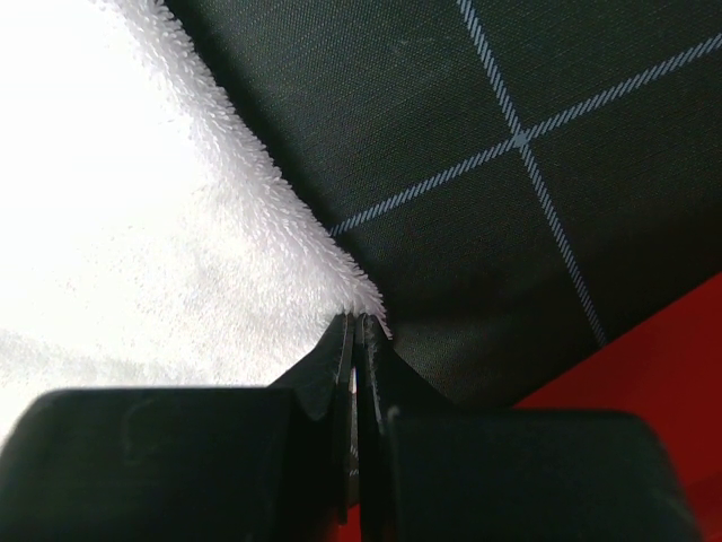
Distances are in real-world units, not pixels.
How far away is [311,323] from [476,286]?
56 millimetres

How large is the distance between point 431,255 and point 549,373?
6.5 centimetres

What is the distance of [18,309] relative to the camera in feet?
0.518

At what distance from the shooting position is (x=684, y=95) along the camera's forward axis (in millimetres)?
112

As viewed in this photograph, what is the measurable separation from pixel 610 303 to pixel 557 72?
0.076 metres

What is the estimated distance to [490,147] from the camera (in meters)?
0.123

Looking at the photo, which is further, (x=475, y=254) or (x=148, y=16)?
(x=475, y=254)

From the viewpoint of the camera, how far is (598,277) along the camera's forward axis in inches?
5.49

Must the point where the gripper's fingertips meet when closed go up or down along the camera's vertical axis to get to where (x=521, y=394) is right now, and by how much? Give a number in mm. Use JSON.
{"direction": "down", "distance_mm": 29}

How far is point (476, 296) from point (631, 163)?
2.31 inches

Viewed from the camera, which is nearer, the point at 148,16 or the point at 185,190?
the point at 148,16

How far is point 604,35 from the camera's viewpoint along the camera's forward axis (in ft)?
0.351

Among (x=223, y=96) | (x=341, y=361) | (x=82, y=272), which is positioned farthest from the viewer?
(x=82, y=272)

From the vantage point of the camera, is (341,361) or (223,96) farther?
(223,96)

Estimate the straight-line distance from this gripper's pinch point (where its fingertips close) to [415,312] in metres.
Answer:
0.021

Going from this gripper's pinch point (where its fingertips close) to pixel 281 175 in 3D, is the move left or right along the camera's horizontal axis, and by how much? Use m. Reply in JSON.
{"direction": "left", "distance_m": 0.021}

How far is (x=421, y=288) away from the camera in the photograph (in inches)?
5.79

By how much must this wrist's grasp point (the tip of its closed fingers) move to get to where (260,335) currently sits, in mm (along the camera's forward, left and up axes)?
(5, 33, -5)

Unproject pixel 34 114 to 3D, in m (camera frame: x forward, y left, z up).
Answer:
(0.124, 0.093, 0.044)

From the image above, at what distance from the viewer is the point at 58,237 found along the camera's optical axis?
0.142 m

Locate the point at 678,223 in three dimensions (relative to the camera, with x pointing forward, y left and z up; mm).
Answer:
(128, -93, 14)

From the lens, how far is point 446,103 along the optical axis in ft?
0.387

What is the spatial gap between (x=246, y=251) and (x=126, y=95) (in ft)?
0.177

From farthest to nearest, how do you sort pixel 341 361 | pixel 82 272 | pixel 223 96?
pixel 82 272
pixel 223 96
pixel 341 361

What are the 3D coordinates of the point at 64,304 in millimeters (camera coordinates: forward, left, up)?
(155, 106, -12)

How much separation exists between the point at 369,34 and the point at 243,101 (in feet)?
0.127

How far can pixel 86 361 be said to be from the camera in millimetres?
167
